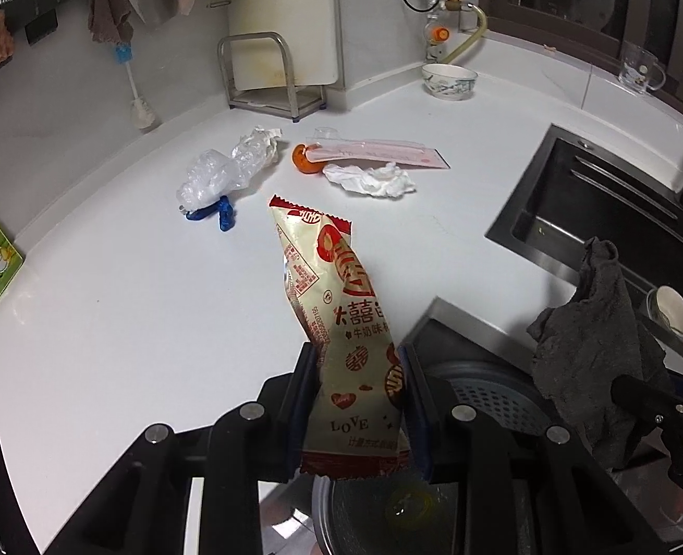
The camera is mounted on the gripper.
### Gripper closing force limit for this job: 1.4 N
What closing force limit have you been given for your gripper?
1.4 N

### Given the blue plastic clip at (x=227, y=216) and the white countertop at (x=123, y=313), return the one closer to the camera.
The white countertop

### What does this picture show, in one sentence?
My black gripper is holding a cream and red snack wrapper above a metal basin, beside a white kitchen counter with some litter on it.

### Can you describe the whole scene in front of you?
I am looking down at a white kitchen counter that has crumpled plastic, a white tissue, an orange round item and a pink flat packet on it. A metal rack holding a board and a patterned bowl stand toward the back, and a dark sink is on the right. In front, my gripper holds a shiny wrapper, and another black gripper on the right holds a dark grey cloth.

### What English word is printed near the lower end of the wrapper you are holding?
LOVE

